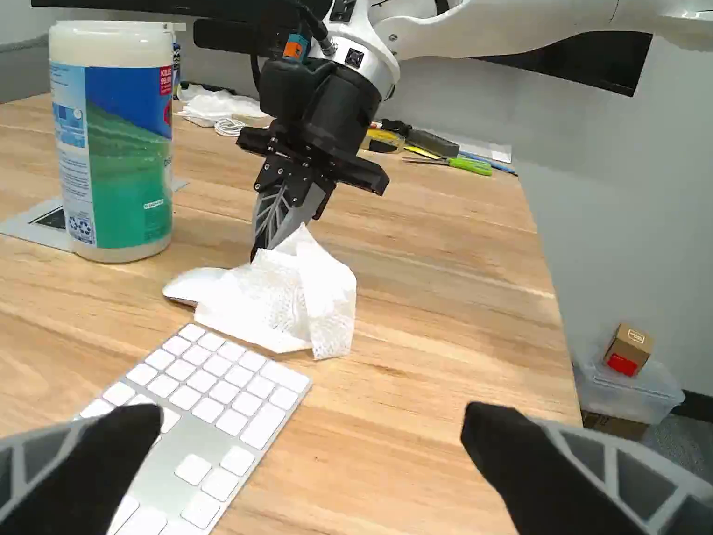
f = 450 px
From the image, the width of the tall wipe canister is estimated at 10.2cm.
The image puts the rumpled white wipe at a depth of 36.2cm.
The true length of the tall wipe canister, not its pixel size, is 21.6cm.
